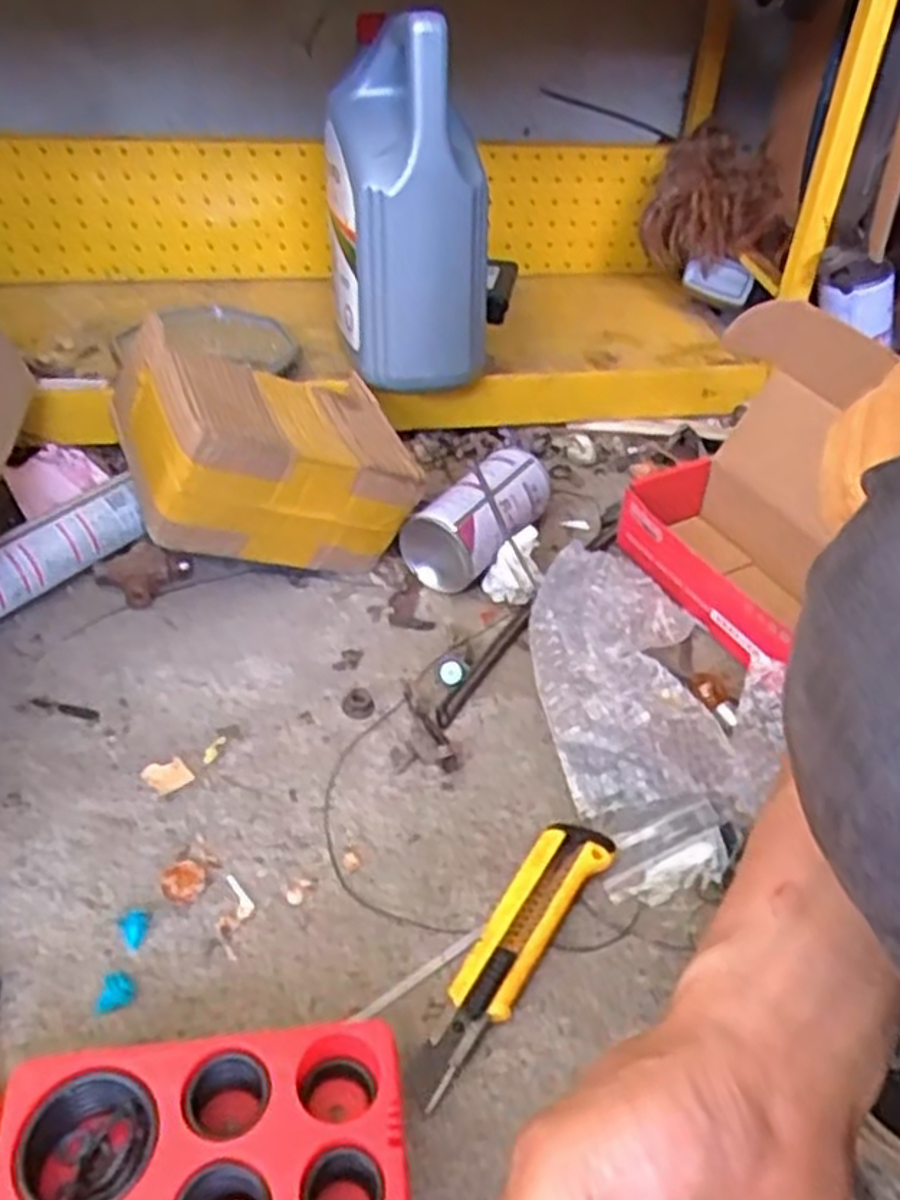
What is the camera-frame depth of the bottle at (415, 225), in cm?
80.2
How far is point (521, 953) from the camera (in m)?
0.486
